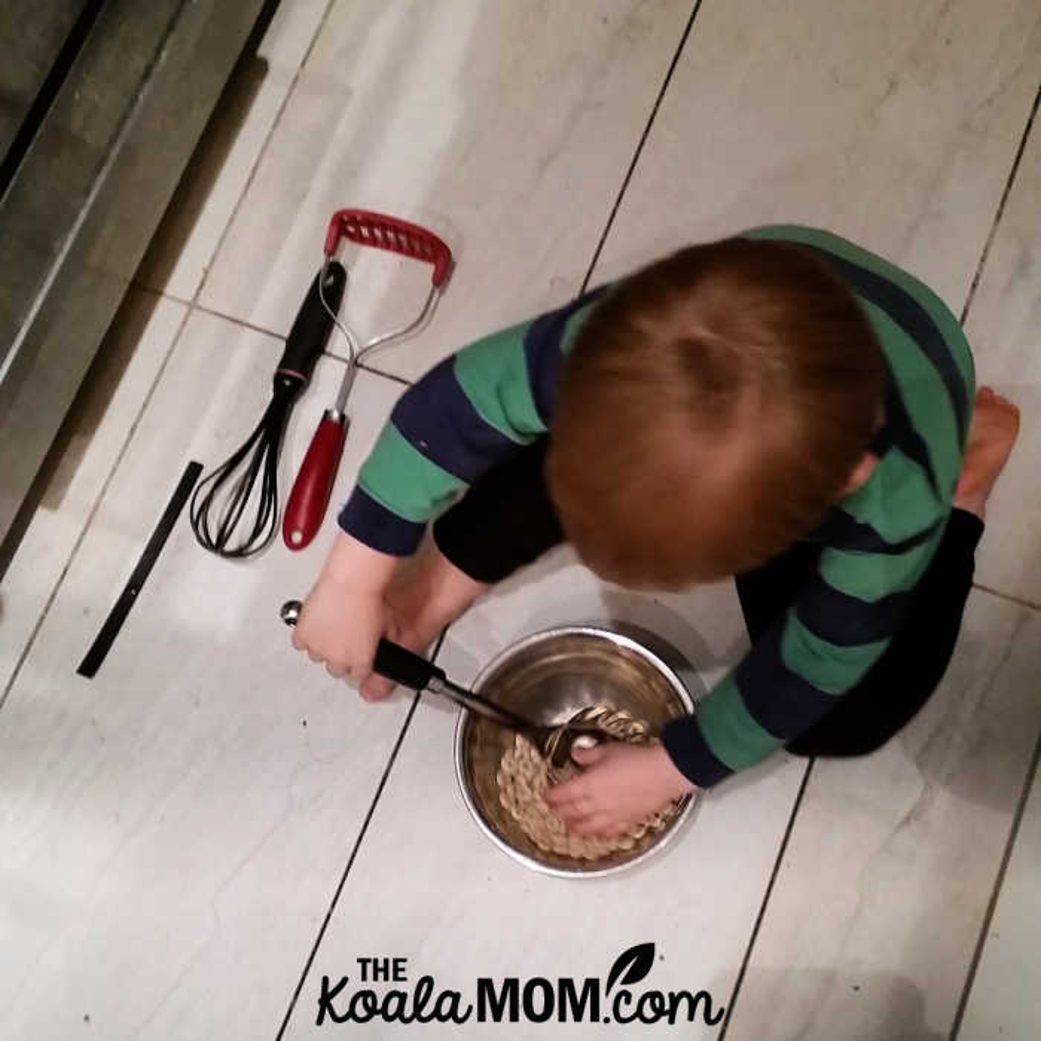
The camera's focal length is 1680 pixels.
1. If I drew a straight line from the metal scoop at [466, 698] to the striped shirt at [848, 539], how long would it be? Use feet. A rough figure will do. Reply in plain English.
It's about 1 foot.
2. If I drew a straight line from point [912, 646] to point [748, 12], how long would it be? Use feet. A rough figure will do. Reply in plain English.
It's about 2 feet.
3. If I drew a straight line from the metal mixing bowl at [553, 701] to point [131, 48], how long would it be? Use feet. A rough figure will do. Reply in plain English.
It's about 2 feet.
4. Which is nearer in depth, the striped shirt or the metal mixing bowl? Reply in plain English.
The striped shirt is in front.
5. What's the depth to the metal scoop? Use feet. A rough figure will do. Reply in plain English.
Depth: 4 feet.
6. depth of point [912, 646]
Use feet. A rough figure will do. Reply in plain English.
Estimated at 4 feet.
